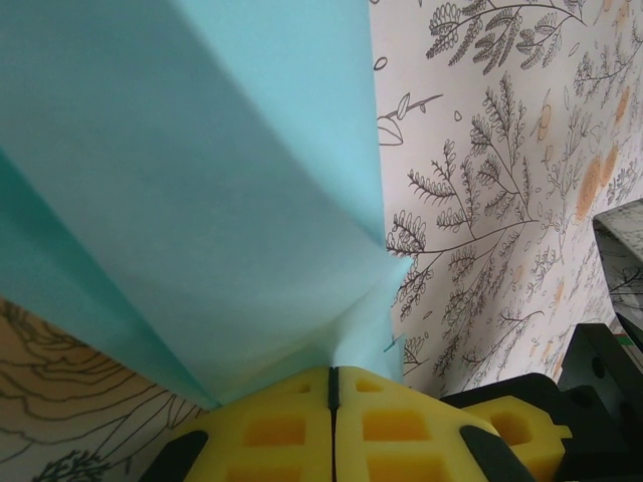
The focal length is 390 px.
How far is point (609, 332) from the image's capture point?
0.421 feet

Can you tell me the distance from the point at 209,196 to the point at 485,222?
10.7 cm

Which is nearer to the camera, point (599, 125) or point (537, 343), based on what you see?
point (599, 125)

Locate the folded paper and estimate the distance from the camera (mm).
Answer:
(201,181), 59 mm

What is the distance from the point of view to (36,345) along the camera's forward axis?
50mm

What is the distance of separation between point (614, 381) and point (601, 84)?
15.1cm

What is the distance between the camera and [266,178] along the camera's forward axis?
6.7 centimetres

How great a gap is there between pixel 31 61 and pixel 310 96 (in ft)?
0.13

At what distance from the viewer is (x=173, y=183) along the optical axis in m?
0.06

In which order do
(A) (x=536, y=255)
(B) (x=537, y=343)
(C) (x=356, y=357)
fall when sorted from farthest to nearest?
1. (B) (x=537, y=343)
2. (A) (x=536, y=255)
3. (C) (x=356, y=357)

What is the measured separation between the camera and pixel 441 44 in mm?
92

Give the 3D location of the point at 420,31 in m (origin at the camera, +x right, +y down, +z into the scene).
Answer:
(0.021, -0.046, 0.086)

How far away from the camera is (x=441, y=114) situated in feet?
0.33

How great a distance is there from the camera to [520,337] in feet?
0.70

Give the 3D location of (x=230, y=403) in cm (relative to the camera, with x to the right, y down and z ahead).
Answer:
(-1.8, 3.1, 7.4)

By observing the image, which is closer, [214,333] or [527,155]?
[214,333]

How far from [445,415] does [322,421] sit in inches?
0.84

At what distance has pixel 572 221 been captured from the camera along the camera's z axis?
0.22 meters
